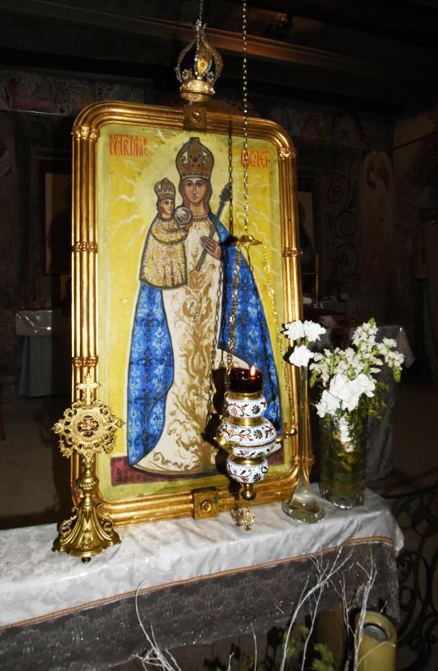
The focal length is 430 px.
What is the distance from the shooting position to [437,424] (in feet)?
16.3

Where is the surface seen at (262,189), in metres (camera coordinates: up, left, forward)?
(0.55, -0.17, 1.63)

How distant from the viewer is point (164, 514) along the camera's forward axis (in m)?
1.44

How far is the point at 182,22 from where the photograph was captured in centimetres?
448

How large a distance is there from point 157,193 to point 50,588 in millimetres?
1246

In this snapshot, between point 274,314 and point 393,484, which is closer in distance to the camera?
point 274,314

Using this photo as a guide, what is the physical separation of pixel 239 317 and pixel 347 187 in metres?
7.63

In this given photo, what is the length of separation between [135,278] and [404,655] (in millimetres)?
2012

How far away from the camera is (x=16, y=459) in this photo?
13.1 ft

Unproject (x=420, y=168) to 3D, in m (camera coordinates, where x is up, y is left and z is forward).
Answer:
(2.79, -3.37, 7.20)

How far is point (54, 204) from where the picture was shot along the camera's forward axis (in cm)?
753

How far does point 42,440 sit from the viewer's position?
450 cm

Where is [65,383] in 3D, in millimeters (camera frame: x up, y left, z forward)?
(-667, 2154, 6059)

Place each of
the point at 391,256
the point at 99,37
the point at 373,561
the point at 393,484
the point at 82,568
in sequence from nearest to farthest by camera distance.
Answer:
1. the point at 82,568
2. the point at 373,561
3. the point at 393,484
4. the point at 99,37
5. the point at 391,256

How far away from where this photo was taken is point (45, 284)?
7602 millimetres

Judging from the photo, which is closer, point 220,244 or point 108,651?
point 108,651

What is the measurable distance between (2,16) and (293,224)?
4.50 meters

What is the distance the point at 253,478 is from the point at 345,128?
7321 millimetres

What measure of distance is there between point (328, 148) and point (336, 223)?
1435 mm

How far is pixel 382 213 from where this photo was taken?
25.4ft

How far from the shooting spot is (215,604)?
131cm

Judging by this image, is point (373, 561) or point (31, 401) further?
point (31, 401)

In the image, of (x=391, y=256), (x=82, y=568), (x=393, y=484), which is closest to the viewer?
(x=82, y=568)
